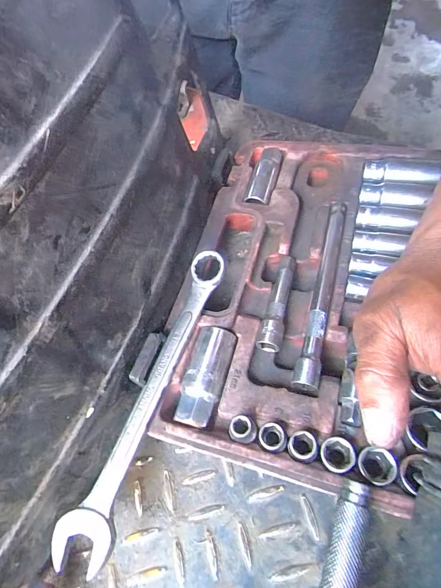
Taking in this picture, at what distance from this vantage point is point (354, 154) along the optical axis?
0.994 feet

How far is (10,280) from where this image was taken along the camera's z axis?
14.8 cm

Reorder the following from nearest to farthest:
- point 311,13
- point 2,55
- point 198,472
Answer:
point 2,55 → point 198,472 → point 311,13

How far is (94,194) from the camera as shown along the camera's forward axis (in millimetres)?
180

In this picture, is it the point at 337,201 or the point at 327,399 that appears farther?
the point at 337,201

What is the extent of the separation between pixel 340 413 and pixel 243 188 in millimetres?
196

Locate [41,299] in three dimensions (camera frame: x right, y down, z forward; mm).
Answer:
(-82, 3, 162)

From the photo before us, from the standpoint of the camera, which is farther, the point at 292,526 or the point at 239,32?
the point at 239,32

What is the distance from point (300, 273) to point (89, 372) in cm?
17.1

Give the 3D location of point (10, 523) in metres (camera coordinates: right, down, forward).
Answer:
(-0.104, 0.113, 0.175)

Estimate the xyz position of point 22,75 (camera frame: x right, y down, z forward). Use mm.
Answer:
(-78, -85, 139)

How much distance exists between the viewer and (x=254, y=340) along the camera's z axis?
0.24 m

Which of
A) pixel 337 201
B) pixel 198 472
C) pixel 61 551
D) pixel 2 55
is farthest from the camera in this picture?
pixel 337 201

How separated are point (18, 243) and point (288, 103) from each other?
45.9 cm

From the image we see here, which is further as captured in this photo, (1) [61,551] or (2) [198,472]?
(2) [198,472]

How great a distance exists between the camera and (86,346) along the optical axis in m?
0.19

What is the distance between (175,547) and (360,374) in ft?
0.50

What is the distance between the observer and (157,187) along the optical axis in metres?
0.23

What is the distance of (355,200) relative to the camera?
0.931ft

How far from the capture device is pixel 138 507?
0.23m

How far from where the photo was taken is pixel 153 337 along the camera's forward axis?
0.24 m

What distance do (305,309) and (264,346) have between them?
3.9 centimetres

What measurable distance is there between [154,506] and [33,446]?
0.300ft
